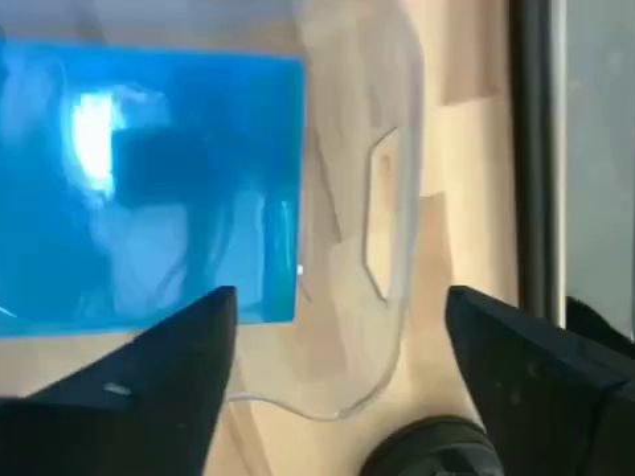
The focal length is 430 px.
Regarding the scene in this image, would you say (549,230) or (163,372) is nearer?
(163,372)

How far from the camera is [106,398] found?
0.056 metres

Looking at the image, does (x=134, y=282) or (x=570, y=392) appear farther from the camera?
(x=134, y=282)

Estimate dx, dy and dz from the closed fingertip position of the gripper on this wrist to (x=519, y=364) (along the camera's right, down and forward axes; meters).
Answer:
(0.027, 0.004, -0.033)

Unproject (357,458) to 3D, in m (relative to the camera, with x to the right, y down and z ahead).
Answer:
(0.032, 0.177, 0.342)

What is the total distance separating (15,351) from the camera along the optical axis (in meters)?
0.243

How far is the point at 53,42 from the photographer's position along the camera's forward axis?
0.207m

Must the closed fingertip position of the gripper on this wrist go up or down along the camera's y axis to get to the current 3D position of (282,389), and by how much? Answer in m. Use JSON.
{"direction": "down", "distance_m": 0.089}

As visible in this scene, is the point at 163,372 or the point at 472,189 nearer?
the point at 163,372

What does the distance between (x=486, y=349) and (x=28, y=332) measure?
9.78 inches

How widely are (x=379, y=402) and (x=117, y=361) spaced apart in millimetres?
296

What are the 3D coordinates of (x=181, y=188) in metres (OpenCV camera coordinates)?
(-0.075, -0.028, 0.237)

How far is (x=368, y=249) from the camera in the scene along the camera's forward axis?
0.950 ft

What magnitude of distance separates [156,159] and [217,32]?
0.075 meters

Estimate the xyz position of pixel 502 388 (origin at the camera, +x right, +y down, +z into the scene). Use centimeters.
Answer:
(3.6, 2.9, 8.3)

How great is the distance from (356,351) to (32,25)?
0.886ft

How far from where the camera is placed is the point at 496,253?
32.1 centimetres

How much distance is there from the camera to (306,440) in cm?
32.2

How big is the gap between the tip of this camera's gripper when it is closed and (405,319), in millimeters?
216

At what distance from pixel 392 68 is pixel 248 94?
0.295 ft

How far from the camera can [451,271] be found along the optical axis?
314 millimetres

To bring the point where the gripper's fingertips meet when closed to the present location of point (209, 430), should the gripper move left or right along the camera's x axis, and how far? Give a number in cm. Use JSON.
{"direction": "left", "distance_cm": 3.0}

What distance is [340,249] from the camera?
0.931 feet

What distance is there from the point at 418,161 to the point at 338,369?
6.17 inches

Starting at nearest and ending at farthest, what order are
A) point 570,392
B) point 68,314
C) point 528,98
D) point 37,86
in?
1. point 570,392
2. point 37,86
3. point 68,314
4. point 528,98

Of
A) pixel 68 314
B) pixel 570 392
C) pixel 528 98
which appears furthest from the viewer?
pixel 528 98

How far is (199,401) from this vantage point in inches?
3.12
